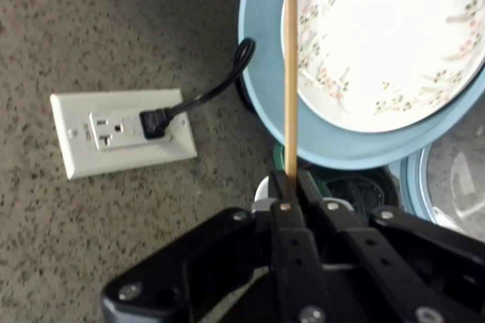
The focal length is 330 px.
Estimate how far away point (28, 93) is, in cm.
25.1
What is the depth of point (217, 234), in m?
0.109
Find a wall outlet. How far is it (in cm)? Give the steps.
Pixel: (106, 146)
Edges: (117, 91), (130, 167)
Apparent size = √((130 − 117)² + (167 − 91)²) = 77 px
Real size ≈ 6.8 cm
Depth = focal length × real size / apparent size = 330 × 6.8 / 77 = 29.1 cm
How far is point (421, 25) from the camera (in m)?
0.225
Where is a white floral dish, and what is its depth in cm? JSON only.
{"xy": [393, 53], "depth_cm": 24.3}
